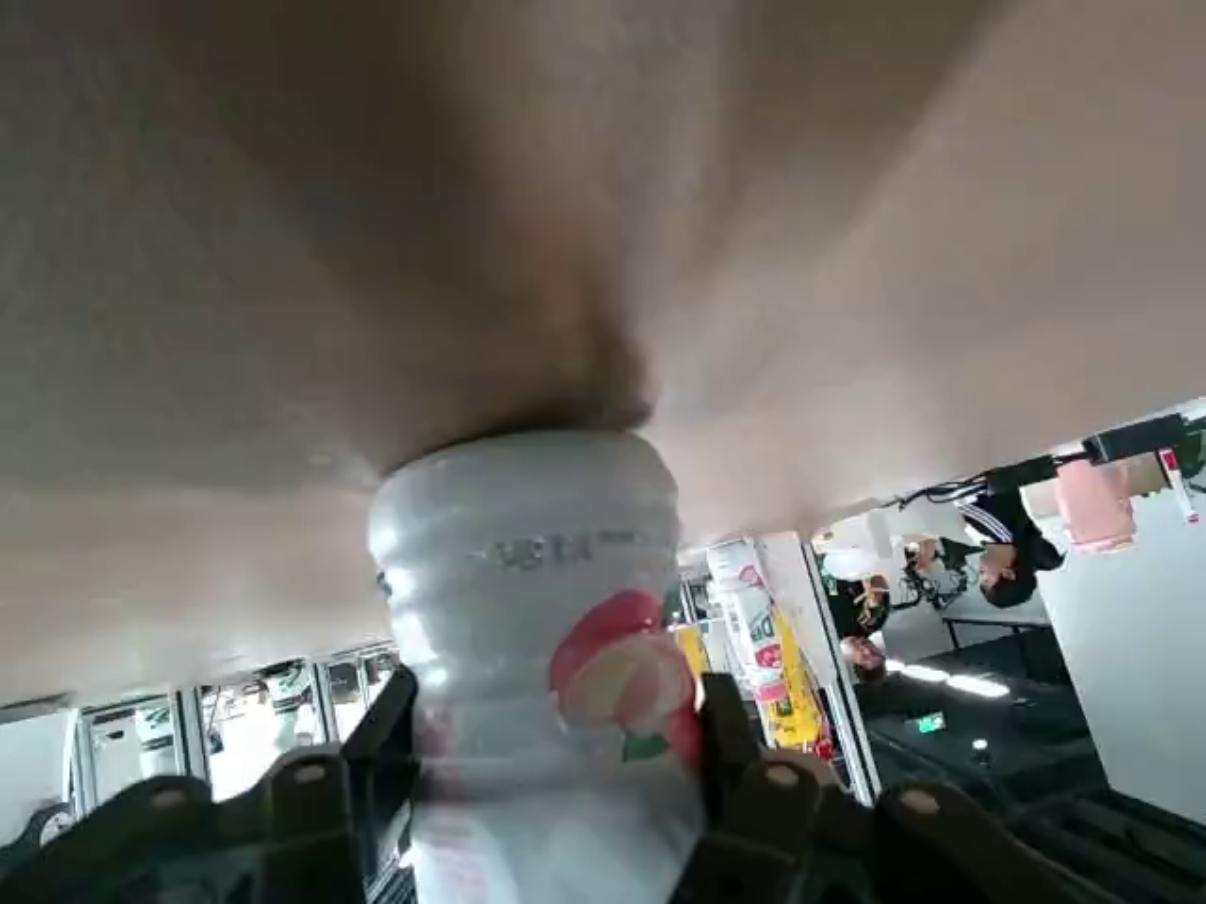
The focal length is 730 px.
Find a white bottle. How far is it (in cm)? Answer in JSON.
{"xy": [521, 547], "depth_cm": 11.2}
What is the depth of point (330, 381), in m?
0.089
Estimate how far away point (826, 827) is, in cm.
10.0
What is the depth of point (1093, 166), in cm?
8.1
